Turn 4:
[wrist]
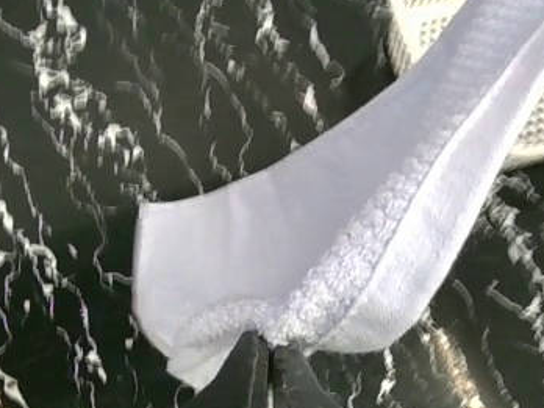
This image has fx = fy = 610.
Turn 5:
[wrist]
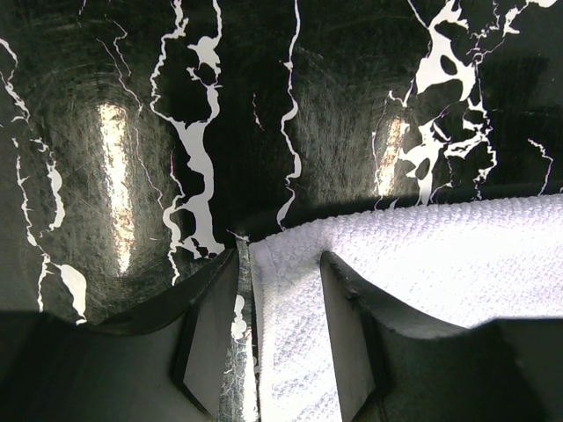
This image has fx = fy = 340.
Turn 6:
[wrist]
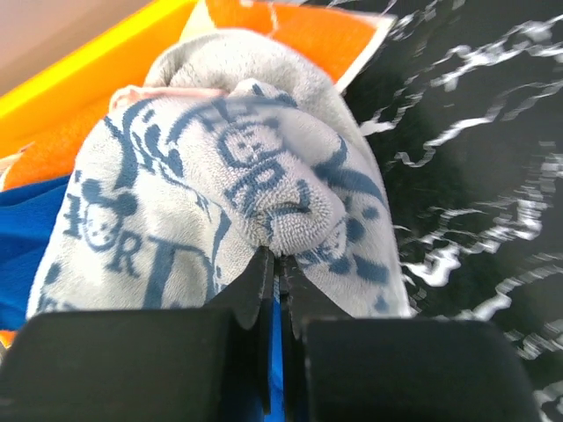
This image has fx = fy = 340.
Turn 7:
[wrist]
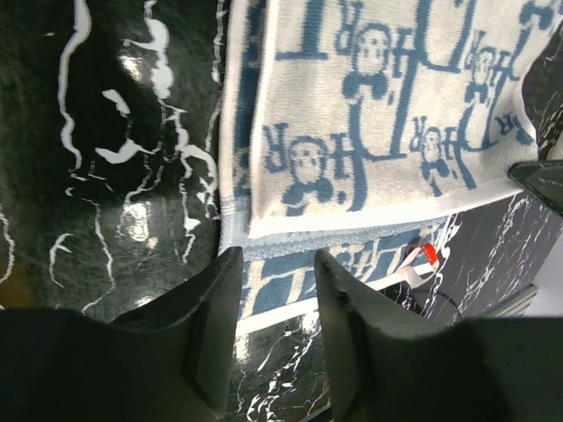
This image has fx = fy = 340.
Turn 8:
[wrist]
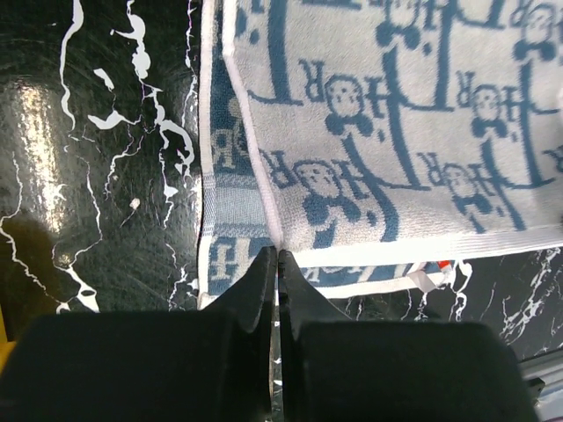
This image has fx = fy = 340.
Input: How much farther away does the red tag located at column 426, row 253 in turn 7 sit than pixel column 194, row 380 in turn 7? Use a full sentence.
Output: Subtracting the depth of pixel column 194, row 380 in turn 7 from that of the red tag located at column 426, row 253 in turn 7 gives 260 millimeters.
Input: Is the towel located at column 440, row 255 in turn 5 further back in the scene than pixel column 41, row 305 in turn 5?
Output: yes
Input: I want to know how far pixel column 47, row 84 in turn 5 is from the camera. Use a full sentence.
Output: From where the picture was taken, pixel column 47, row 84 in turn 5 is about 110 millimeters away.
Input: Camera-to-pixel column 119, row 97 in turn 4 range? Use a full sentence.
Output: Pixel column 119, row 97 in turn 4 lies at roughly 589 millimeters from the camera.
